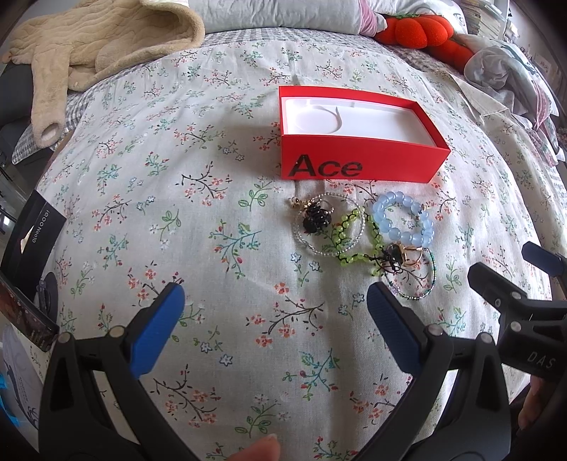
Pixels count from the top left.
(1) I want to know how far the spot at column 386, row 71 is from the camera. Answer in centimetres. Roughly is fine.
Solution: Approx. 34 centimetres
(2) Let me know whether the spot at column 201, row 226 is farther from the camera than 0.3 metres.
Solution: No
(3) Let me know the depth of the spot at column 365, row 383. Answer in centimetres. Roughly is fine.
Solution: Approx. 12 centimetres
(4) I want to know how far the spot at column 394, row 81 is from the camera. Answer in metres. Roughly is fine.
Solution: Approx. 0.34 metres
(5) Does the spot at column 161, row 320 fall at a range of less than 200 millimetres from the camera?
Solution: Yes
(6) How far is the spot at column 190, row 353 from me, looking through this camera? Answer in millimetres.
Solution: Approx. 136 millimetres
